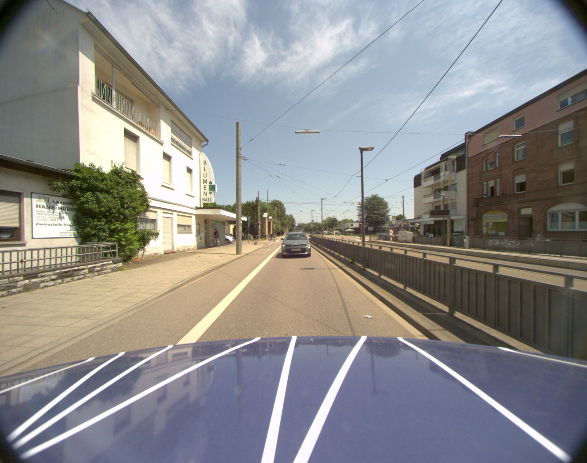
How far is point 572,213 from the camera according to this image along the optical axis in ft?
57.7

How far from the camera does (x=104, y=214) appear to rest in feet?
28.1

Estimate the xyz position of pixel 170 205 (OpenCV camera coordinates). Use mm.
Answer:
(-8340, -1910, 13838)

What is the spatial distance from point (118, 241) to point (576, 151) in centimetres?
3276

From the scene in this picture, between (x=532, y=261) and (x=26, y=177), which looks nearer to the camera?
(x=26, y=177)

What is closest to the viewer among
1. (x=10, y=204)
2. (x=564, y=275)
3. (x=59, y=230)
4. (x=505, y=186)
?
(x=10, y=204)

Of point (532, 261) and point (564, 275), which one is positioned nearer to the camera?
point (564, 275)

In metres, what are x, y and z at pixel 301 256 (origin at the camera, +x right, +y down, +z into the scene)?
(0.51, 1.57, 14.22)

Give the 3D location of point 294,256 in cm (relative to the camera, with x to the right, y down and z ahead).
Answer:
(1, 133, 1196)

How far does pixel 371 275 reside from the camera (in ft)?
22.3

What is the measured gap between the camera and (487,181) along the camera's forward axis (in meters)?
25.1

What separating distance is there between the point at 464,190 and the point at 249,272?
3309cm

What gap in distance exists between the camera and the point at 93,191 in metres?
7.98

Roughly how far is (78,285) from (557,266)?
59.7 feet

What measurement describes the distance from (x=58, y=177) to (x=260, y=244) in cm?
2160

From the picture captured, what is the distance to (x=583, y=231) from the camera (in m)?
16.9

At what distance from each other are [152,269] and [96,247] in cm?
204

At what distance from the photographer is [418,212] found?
3909 cm

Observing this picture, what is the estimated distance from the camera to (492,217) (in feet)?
78.0

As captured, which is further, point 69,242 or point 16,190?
point 69,242

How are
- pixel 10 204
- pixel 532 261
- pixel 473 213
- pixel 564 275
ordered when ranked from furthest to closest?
1. pixel 473 213
2. pixel 532 261
3. pixel 564 275
4. pixel 10 204

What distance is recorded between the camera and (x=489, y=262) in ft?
38.8

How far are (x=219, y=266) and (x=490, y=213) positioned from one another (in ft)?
98.7
